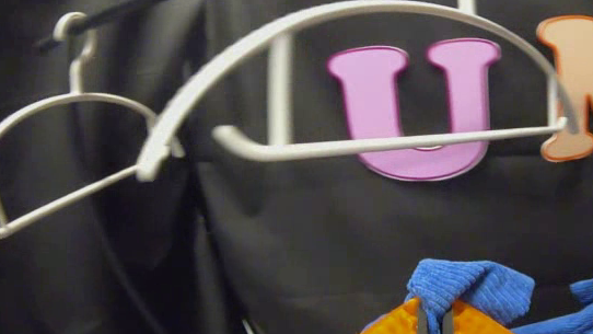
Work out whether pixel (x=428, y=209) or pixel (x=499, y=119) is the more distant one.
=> Pixel (x=428, y=209)
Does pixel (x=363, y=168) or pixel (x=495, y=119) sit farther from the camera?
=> Pixel (x=363, y=168)
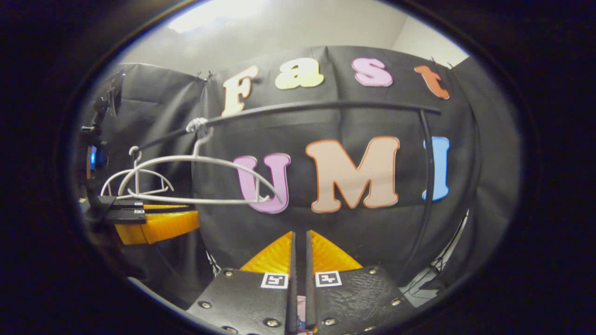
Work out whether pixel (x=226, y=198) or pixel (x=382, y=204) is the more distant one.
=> Pixel (x=226, y=198)
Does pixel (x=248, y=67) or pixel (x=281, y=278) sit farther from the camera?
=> Pixel (x=248, y=67)
